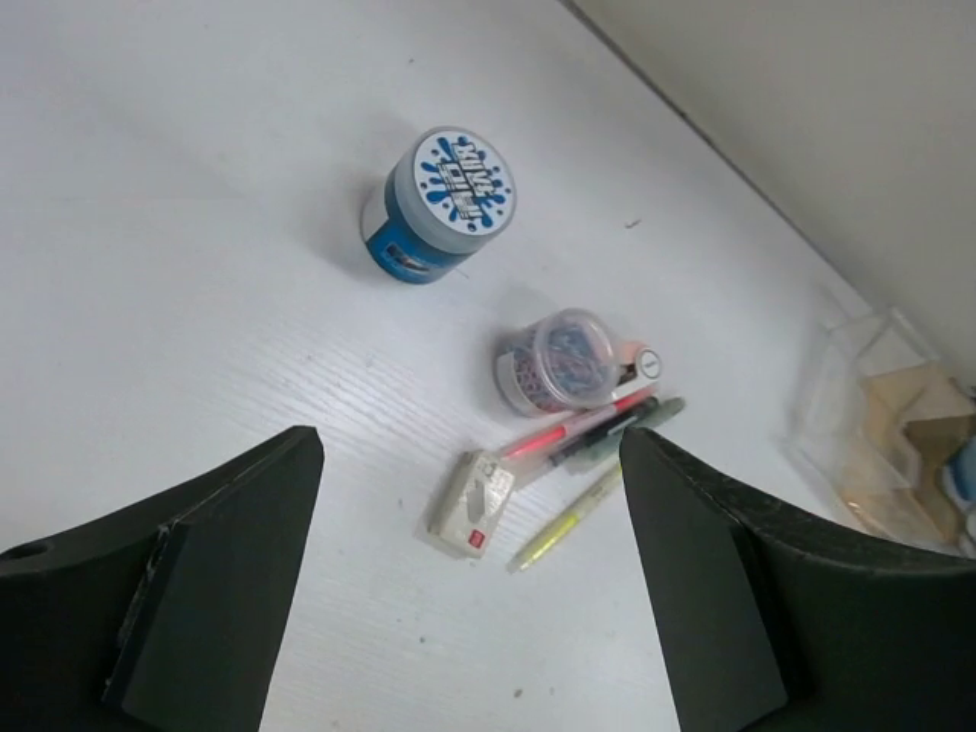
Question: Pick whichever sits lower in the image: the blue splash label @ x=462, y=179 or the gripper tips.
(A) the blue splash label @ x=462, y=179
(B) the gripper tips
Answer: (B)

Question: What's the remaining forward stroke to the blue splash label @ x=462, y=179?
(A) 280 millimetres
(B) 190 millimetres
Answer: (B)

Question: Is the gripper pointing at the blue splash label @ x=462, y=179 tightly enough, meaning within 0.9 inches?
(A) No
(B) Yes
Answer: (A)

